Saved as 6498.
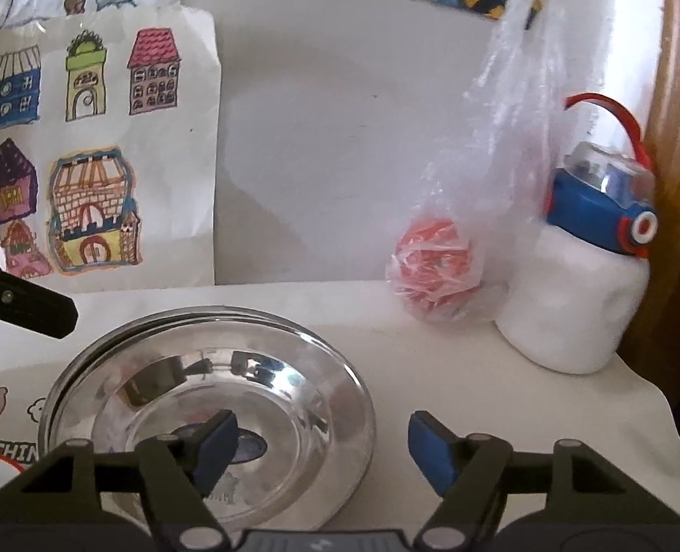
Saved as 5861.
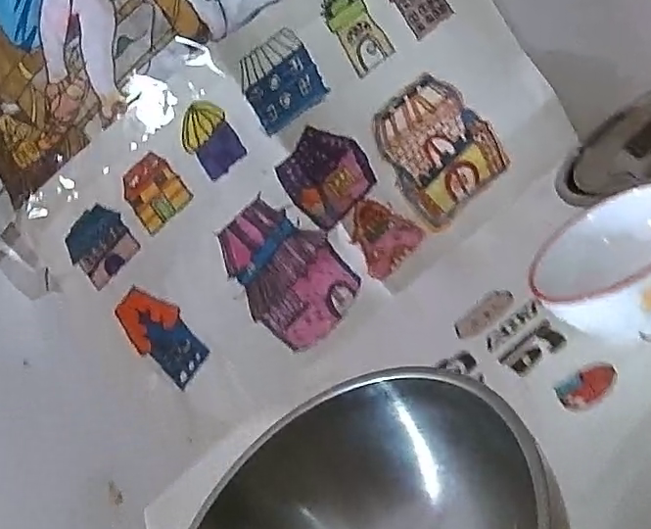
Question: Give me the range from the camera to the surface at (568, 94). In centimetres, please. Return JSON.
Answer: {"result_cm": 54.4}

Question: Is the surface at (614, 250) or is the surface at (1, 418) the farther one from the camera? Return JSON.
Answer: {"result": "surface at (1, 418)"}

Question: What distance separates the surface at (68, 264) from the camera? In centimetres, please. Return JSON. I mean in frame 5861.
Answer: {"result_cm": 51.4}

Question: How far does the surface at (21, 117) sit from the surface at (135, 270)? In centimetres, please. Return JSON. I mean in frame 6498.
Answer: {"result_cm": 16.1}

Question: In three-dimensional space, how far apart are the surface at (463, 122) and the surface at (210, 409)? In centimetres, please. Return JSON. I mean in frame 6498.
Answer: {"result_cm": 23.0}

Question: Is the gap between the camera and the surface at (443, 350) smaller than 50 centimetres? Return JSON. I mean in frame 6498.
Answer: {"result": true}

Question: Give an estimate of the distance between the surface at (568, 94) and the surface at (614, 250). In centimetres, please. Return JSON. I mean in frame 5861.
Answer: {"result_cm": 25.4}

